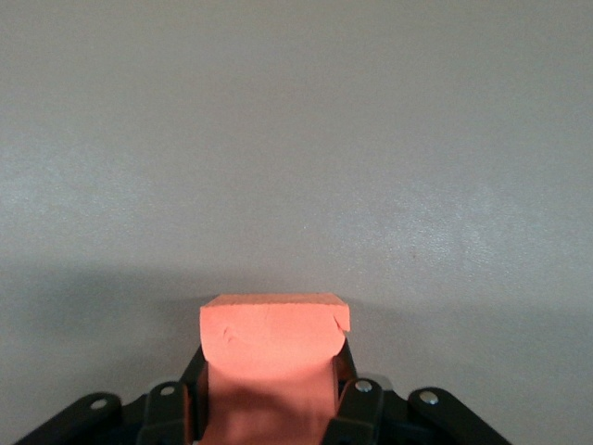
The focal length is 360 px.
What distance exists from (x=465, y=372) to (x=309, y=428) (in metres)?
0.109

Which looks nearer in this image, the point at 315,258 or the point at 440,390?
the point at 440,390

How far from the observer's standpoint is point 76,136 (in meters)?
0.203

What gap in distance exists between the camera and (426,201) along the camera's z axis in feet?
0.673

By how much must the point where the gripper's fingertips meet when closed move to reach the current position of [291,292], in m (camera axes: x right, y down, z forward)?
(0.007, -0.022, 0.033)

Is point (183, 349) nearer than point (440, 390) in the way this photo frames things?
No

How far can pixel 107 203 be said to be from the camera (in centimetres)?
19.9

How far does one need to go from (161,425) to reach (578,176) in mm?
245

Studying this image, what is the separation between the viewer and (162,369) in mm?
187

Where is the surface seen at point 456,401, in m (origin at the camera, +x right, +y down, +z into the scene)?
(0.047, 0.053, 0.106)

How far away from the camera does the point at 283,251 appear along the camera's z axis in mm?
199

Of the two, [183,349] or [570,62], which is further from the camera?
[570,62]

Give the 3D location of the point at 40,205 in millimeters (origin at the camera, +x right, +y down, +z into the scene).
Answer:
(-144, -10, 198)

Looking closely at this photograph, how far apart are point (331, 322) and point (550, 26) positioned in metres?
0.228

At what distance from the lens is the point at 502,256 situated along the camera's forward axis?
203mm

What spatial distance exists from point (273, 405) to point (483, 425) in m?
0.071

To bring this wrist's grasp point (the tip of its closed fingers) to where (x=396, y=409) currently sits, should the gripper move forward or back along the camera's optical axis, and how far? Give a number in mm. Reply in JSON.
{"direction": "back", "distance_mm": 53}

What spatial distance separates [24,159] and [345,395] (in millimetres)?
212

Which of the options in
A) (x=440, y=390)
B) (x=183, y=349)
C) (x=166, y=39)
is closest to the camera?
(x=440, y=390)

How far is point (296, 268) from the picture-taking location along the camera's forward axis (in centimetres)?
19.9

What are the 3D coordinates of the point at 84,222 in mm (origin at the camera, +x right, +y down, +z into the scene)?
(-118, -1, 197)

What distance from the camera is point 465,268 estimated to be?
0.202 meters

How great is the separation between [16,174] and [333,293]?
0.190m

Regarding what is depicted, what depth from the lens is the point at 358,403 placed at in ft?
0.347

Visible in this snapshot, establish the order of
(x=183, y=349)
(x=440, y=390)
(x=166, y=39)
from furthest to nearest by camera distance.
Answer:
(x=166, y=39), (x=183, y=349), (x=440, y=390)

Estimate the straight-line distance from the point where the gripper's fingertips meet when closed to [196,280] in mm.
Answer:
61

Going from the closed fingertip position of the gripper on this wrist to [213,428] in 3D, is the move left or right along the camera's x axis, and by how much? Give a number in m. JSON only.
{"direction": "left", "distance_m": 0.021}
